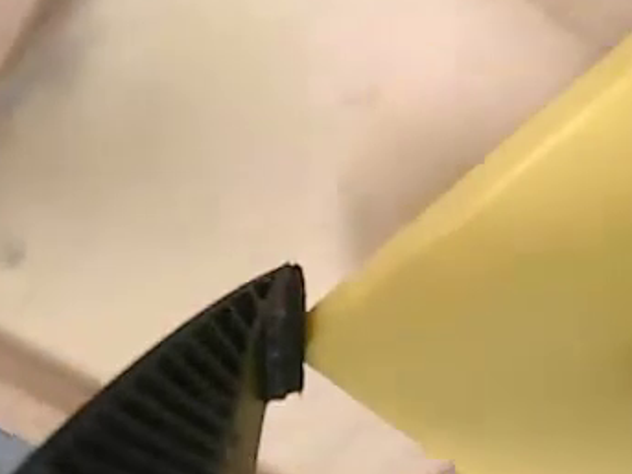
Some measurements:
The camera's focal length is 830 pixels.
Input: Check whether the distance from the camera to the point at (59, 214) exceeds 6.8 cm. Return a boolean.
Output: true
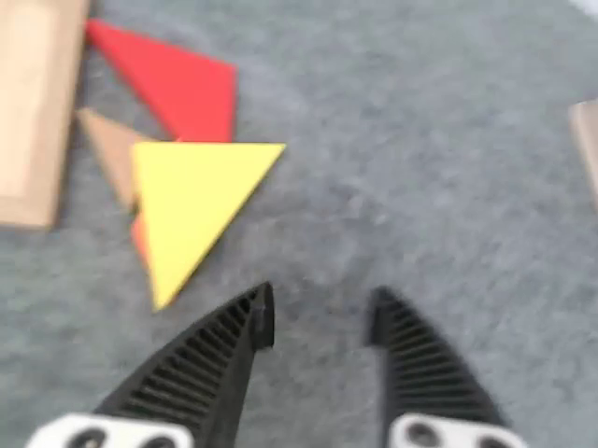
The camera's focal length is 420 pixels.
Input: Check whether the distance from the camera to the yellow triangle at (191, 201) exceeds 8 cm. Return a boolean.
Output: true
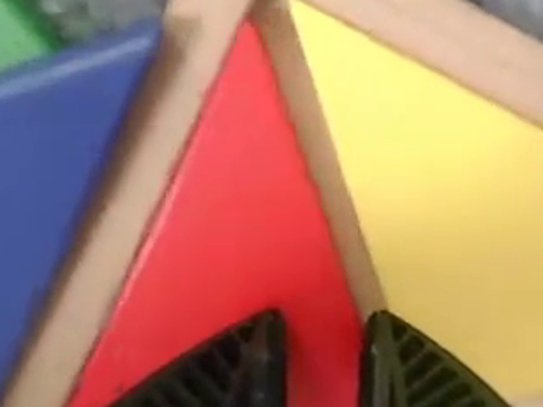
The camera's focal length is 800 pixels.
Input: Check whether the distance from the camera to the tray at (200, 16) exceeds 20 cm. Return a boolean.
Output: false
